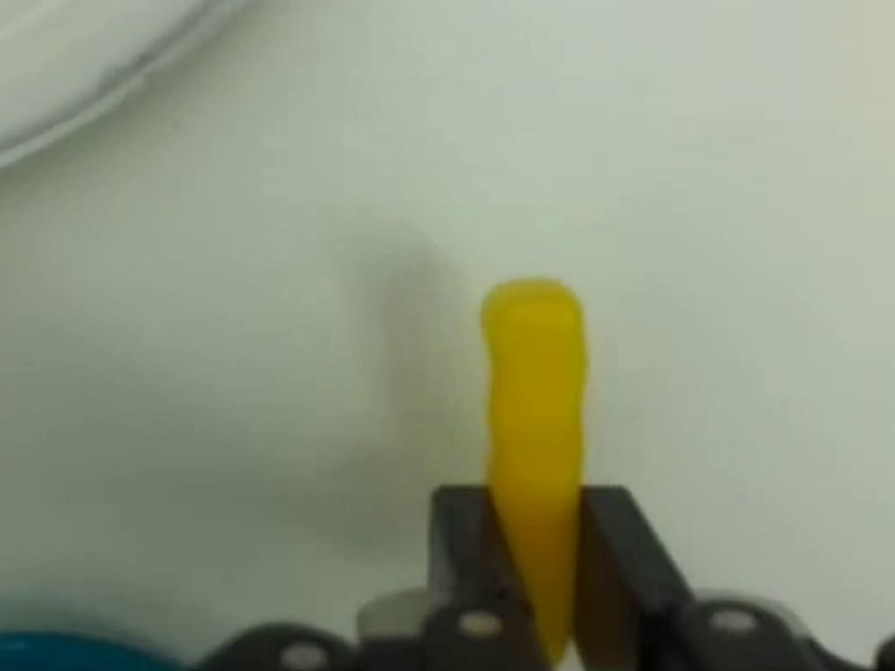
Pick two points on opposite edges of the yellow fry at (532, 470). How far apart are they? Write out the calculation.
True span ≈ 1.2 cm
Opposite edges: (486, 472), (582, 469)
Span in the image = √((582 − 486)² + (472 − 469)²) = 96 px
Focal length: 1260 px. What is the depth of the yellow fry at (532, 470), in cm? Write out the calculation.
Depth = focal length × true span ÷ span in the image = 1260 × 1.2 ÷ 96 = 15.8 cm
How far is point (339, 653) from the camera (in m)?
0.12
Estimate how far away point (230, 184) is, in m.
0.18
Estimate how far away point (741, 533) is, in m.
0.21
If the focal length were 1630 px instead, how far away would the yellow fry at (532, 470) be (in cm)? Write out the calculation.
Depth = focal length × true span ÷ span in the image = 1630 × 1.2 ÷ 96 = 20.4 cm
